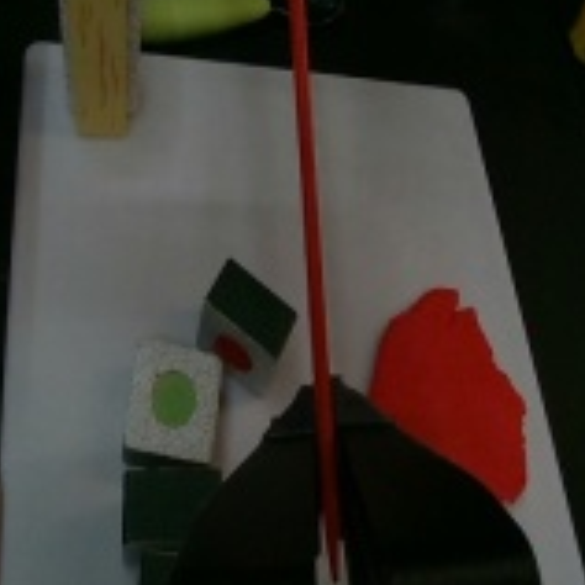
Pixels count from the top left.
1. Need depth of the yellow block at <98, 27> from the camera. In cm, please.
26.8 cm.
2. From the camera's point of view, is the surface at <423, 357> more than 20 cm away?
Yes.
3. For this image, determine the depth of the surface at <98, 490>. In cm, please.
24.8 cm.
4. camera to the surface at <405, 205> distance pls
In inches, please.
13.6 in.
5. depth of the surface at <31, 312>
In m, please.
0.269 m.
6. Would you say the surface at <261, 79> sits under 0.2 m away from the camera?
No.
